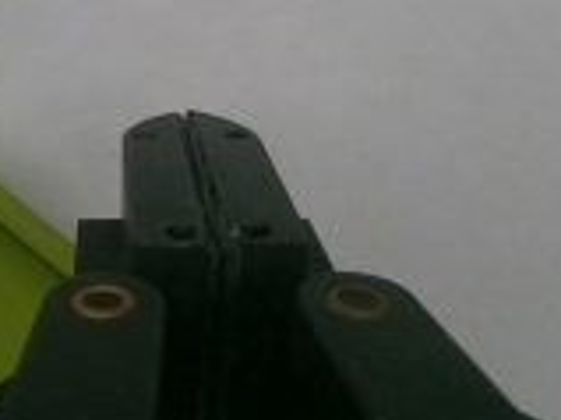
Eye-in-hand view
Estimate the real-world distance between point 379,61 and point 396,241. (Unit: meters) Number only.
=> 0.030
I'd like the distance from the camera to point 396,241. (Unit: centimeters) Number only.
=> 12.6
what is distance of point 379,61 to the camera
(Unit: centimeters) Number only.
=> 13.2
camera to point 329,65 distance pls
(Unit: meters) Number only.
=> 0.130
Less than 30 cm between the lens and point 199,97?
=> yes
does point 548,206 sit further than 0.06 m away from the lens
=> yes
